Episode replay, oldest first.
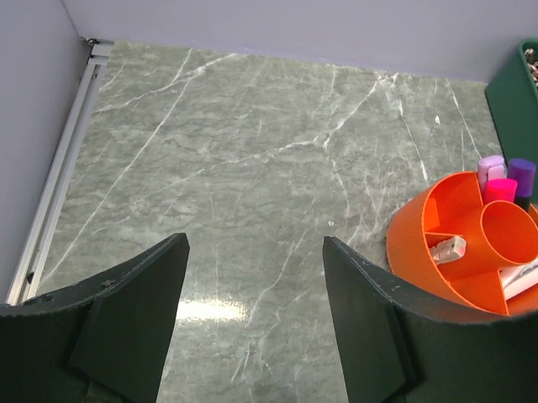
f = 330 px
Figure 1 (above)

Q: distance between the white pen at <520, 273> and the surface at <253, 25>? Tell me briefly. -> Roughly 0.456 m.
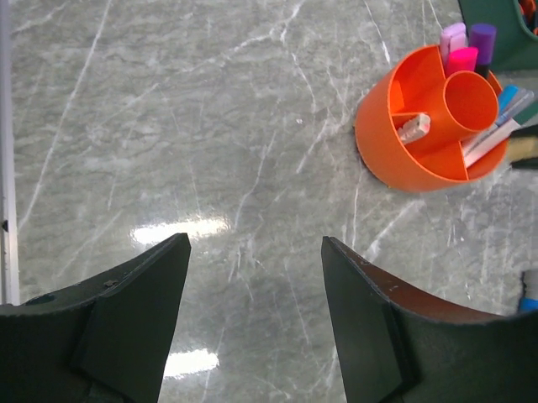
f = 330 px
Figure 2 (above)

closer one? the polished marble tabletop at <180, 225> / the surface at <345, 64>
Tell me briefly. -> the polished marble tabletop at <180, 225>
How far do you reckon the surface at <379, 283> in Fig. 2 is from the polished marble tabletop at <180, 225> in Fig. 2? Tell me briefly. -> Approximately 0.306 m.
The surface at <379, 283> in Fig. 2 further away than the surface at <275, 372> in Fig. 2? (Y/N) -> N
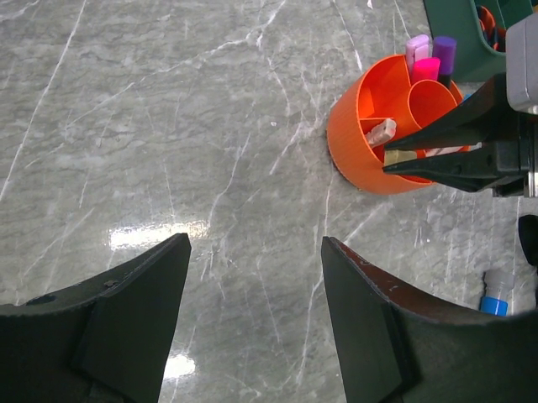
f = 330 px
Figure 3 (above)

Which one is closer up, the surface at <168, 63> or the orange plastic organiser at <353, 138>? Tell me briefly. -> The orange plastic organiser at <353, 138>, I think.
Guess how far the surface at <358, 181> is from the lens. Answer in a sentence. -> Its depth is about 0.391 m.
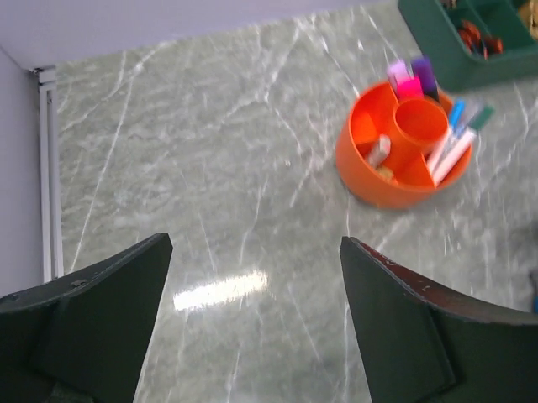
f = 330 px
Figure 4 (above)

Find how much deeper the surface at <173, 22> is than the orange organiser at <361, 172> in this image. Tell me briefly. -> Around 0.150 m, I think.
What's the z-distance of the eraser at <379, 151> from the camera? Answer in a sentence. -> Its depth is about 0.369 m.
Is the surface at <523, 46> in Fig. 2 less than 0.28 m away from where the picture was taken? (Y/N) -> N
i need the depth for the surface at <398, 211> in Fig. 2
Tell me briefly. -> Close to 0.410 m.
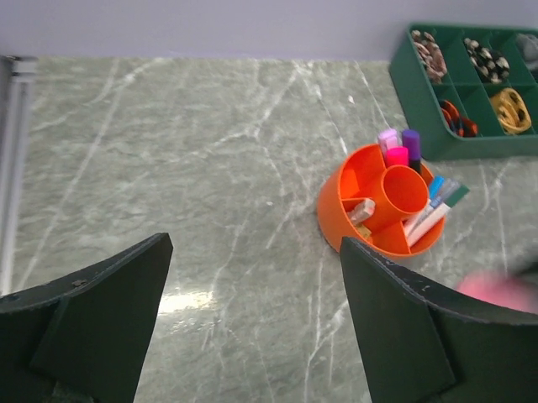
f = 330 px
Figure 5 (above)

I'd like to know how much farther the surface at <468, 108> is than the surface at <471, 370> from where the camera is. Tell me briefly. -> Roughly 0.515 m.
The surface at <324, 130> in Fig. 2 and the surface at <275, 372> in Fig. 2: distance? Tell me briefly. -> 0.289 m or so.
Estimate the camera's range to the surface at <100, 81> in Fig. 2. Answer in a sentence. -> It's roughly 0.380 m from the lens.
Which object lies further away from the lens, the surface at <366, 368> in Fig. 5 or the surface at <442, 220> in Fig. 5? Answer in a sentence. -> The surface at <442, 220> in Fig. 5 is more distant.
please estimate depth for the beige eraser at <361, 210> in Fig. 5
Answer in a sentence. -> It's about 0.388 m away.
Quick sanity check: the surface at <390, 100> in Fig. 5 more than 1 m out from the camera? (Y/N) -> N
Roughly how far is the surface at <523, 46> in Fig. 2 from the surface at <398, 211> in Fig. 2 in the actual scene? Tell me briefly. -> Best guess: 0.255 m.
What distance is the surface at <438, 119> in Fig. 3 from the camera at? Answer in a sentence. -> I'd say 0.248 m.
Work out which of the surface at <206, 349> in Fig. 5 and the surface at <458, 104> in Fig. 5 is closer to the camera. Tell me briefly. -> the surface at <206, 349> in Fig. 5
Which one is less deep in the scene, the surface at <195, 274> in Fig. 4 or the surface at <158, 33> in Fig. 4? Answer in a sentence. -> The nearer one is the surface at <195, 274> in Fig. 4.
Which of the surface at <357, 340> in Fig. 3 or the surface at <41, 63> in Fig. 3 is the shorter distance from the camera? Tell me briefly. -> The surface at <357, 340> in Fig. 3, I think.
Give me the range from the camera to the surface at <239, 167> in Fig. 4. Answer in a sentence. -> It's 0.473 m away.
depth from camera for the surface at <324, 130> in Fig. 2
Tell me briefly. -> Approximately 0.413 m.
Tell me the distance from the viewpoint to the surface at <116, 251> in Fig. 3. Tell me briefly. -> Roughly 0.355 m from the viewpoint.
